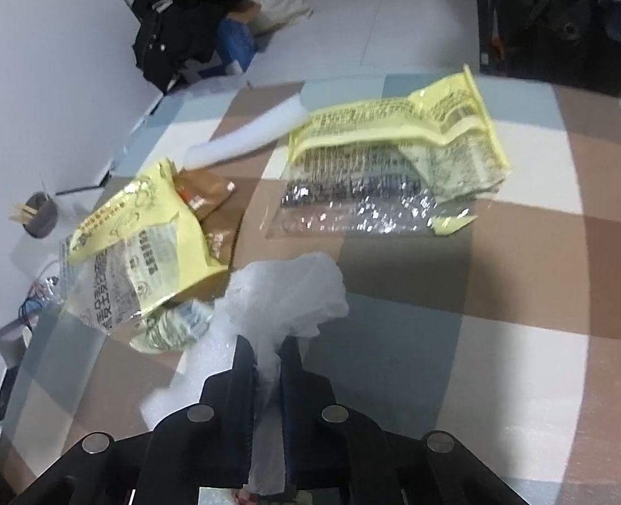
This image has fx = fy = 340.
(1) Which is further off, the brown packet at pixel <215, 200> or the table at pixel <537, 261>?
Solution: That's the brown packet.
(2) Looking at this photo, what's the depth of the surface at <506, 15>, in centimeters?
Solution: 28.3 centimeters from the camera.
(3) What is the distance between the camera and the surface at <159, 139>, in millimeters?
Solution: Its depth is about 276 millimeters.
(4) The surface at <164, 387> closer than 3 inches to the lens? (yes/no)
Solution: no
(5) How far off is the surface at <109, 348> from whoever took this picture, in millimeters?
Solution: 177 millimeters from the camera.
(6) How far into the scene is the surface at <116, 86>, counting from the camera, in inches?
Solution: 36.7 inches from the camera.
